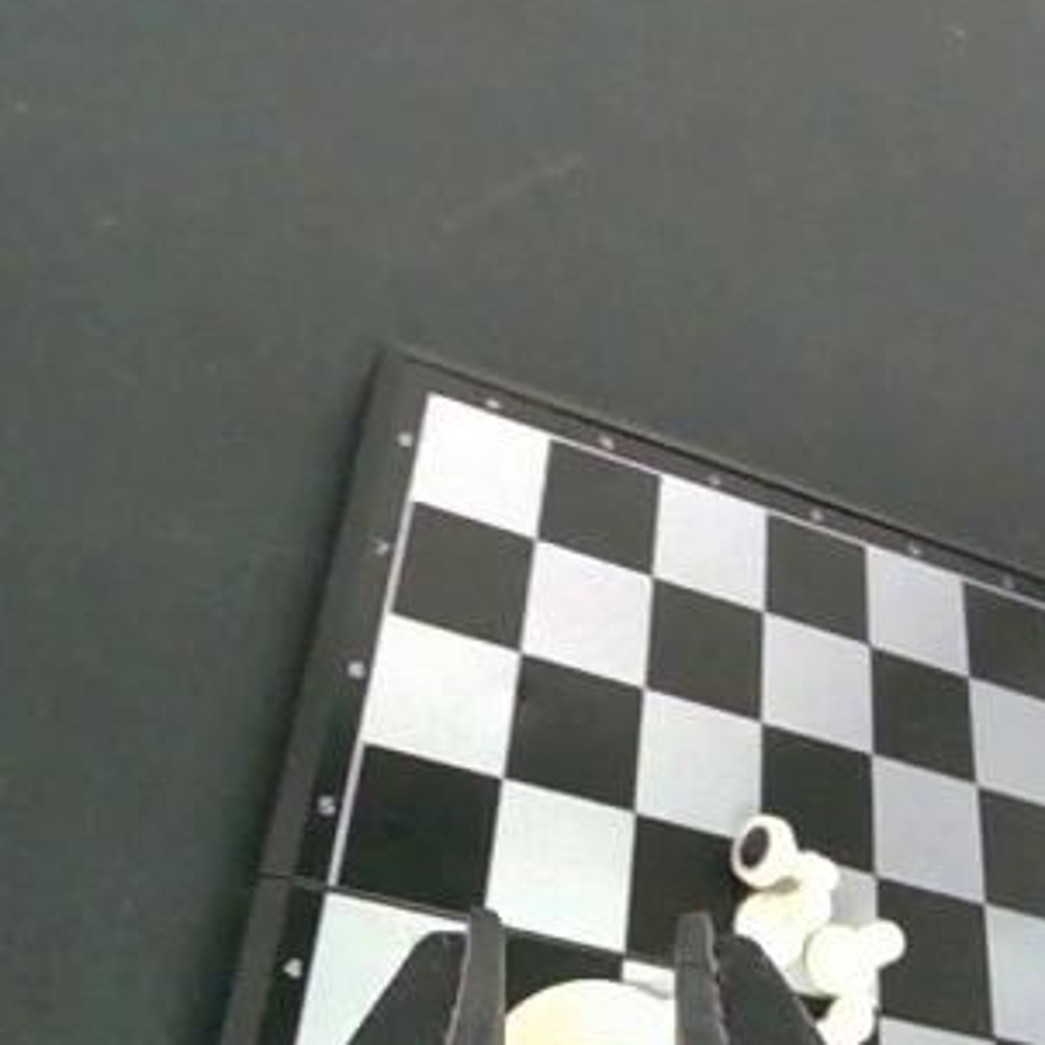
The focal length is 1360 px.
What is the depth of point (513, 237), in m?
0.402
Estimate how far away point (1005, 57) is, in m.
0.582
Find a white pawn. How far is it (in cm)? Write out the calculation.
Location: (846, 960)
Edges: (804, 964), (897, 957)
Span in pixels = √((897 − 804)² + (964 − 957)²) = 93 px
Physical span ≈ 2.1 cm
Distance from the camera = focal length × physical span / span in pixels = 1360 × 2.1 / 93 = 30.7 cm
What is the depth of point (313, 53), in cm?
40.7
